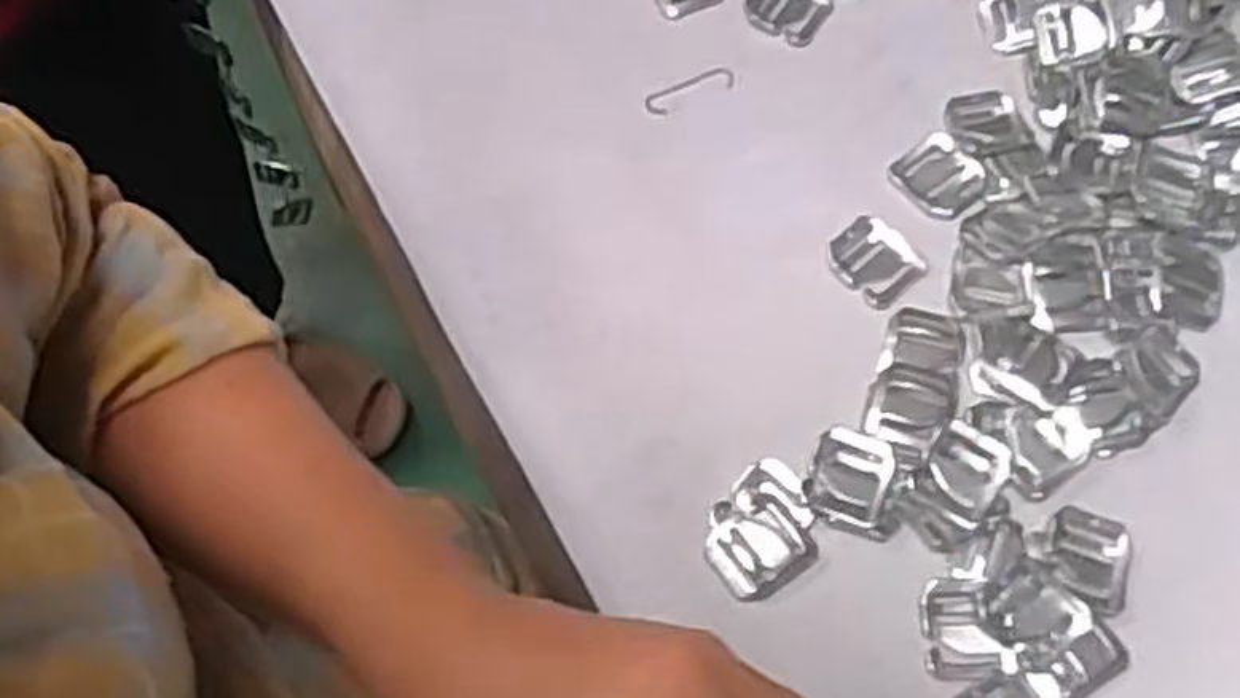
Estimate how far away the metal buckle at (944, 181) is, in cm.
48.9
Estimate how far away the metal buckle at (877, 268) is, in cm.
47.4
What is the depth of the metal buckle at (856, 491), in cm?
43.2
